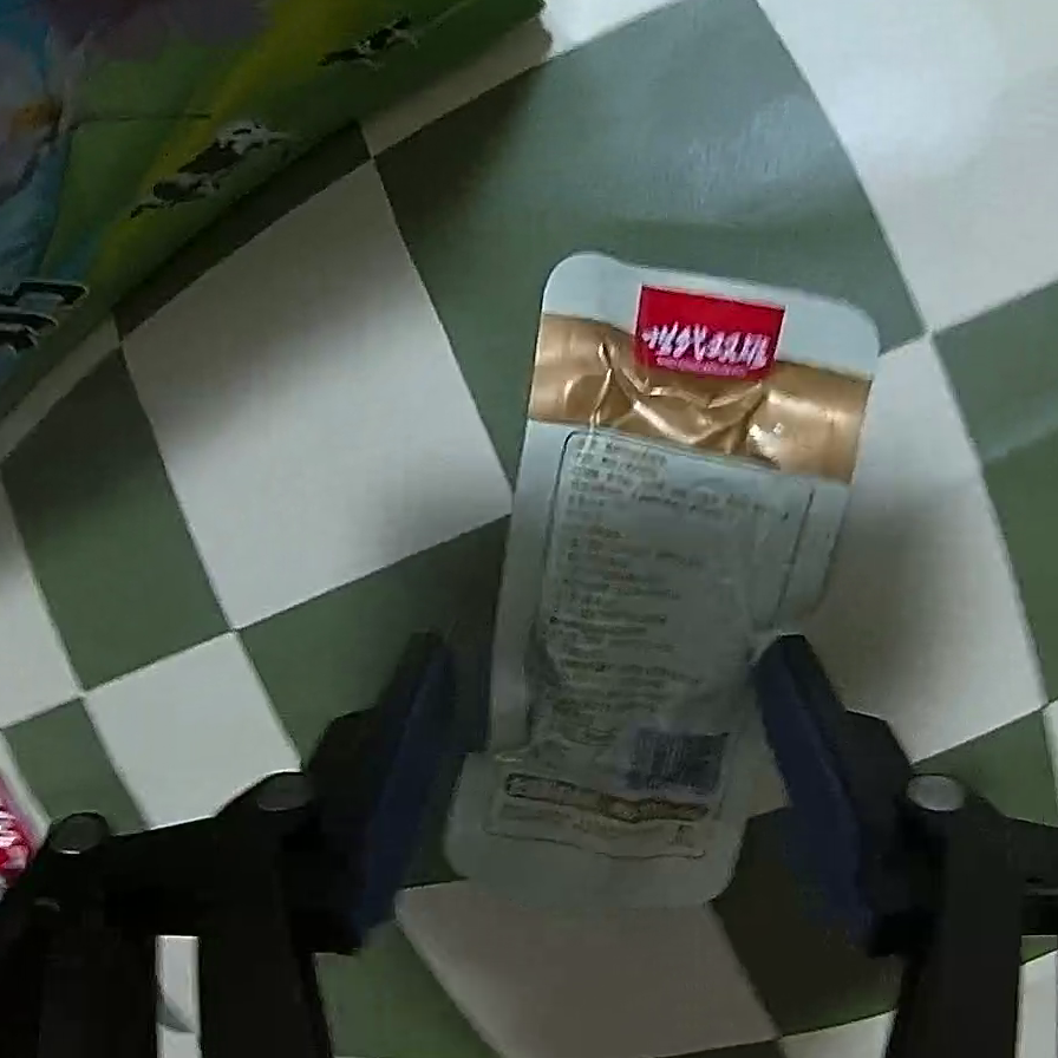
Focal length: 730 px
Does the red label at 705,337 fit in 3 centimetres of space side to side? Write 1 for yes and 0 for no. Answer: 1
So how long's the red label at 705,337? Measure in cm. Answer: 2.3 centimetres
